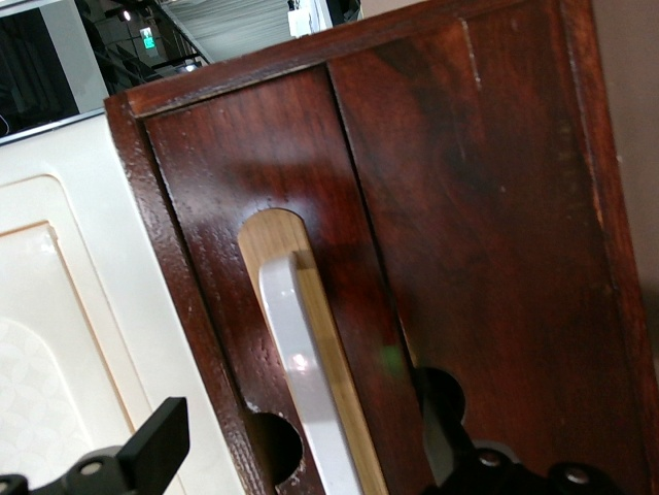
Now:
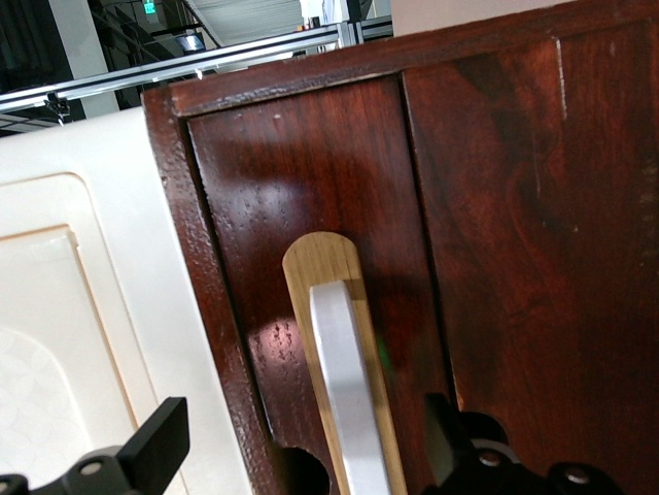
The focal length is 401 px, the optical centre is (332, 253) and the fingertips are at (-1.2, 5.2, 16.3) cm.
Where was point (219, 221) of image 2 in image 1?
[179, 207]
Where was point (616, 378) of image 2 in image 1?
[559, 327]
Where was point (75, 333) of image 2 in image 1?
[61, 318]
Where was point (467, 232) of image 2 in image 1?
[402, 199]
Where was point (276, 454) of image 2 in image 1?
[250, 420]
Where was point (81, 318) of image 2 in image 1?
[65, 303]
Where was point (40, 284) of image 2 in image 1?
[27, 275]
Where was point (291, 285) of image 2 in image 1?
[247, 259]
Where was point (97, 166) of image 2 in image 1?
[69, 167]
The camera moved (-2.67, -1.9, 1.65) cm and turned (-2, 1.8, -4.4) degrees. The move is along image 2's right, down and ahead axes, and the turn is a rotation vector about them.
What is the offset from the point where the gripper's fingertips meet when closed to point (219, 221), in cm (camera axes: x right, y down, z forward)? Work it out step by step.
In image 1: (179, 207)
Lens distortion: small
Without the rotation = (179, 207) rotated by (2, -1.8, 4.4) degrees = (168, 180)
Parallax in x = 168 - 219 = -51 px
Pixels from centre = 168 - 332 = -164 px
Depth = (focal length * move right - pixels from centre * move ahead) / parallax = (401 * (-2.67) - (-164) * 1.65) / (-51) = (-1070.67 - (-270.6)) / (-51) = -800.07 / (-51) = 15.7 cm
Right of the camera = (x - centre x) * depth / focal length = (219 - 332) * 15.7 / 401 = -4.4 cm
Down from the camera = (y - centre y) * depth / focal length = (221 - 253) * 15.7 / 401 = -1.3 cm
From the fingertips = (right, down, depth) - fingertips = (-4.4, -1.3, 15.7) - (-1.2, 5.2, 16.3) = (-3.2, -6.5, -0.6) cm
Between the fingers? no
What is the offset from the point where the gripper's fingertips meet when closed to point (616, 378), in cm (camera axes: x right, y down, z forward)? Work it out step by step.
In image 1: (559, 327)
Lens distortion: small
Without the rotation = (559, 327) rotated by (2, -1.8, 4.4) degrees = (536, 328)
Parallax in x = 536 - 616 = -80 px
Pixels from centre = 536 - 332 = 204 px
Depth = (focal length * move right - pixels from centre * move ahead) / parallax = (401 * (-2.67) - 204 * 1.65) / (-80) = (-1070.67 - 336.6) / (-80) = -1407.27 / (-80) = 17.6 cm
Right of the camera ~ 12.6 cm
Down from the camera ~ 5.6 cm
From the fingertips = (right, down, depth) - fingertips = (12.6, 5.6, 17.6) - (-1.2, 5.2, 16.3) = (13.8, 0.4, 1.3) cm
Between the fingers? no
